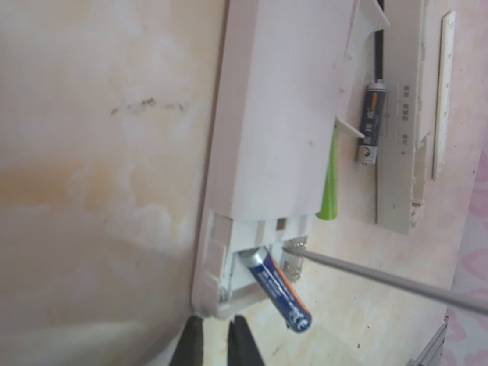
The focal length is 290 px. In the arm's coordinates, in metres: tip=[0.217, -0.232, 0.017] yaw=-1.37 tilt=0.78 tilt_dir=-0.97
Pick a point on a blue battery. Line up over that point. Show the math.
Blue battery: at (259, 261)
Where the gripper would land: (190, 317)
Gap right in the picture ~ 0.016 m
Gap up in the picture ~ 0.020 m
Picture right, in the arm's axes = (cos(yaw), sin(yaw)) = (cos(-1.37), sin(-1.37)) = (0.199, -0.980)
Picture up, in the arm's axes = (-sin(yaw), cos(yaw)) = (0.980, 0.199)
Move = gap right * picture right + gap up * picture up = 0.016 * (0.199, -0.980) + 0.020 * (0.980, 0.199) = (0.023, -0.012) m
Goal = tip + move = (0.217, -0.232) + (0.023, -0.012) = (0.240, -0.244) m
Length of the move = sqrt(0.023**2 + (-0.012)**2) = 0.026 m
Already lined up (within 0.02 m)? 0.026 >= 0.02, so no
